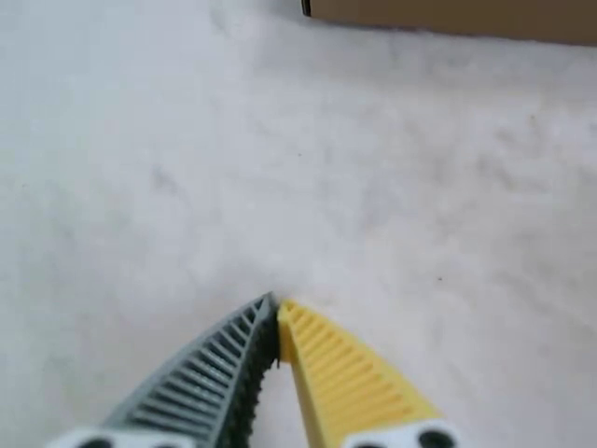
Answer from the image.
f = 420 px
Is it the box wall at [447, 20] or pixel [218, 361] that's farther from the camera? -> box wall at [447, 20]
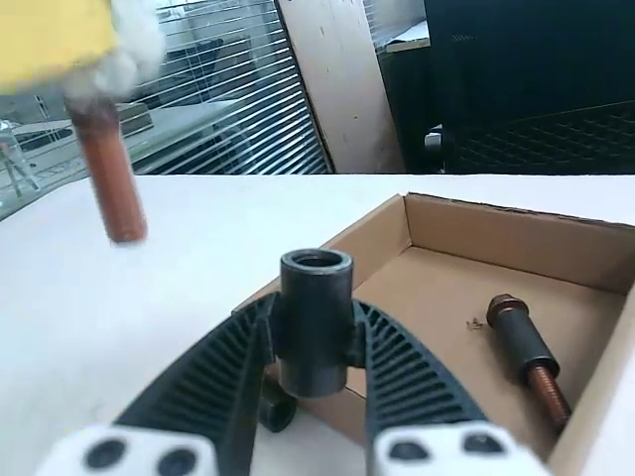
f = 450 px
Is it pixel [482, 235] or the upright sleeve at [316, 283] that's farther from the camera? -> pixel [482, 235]
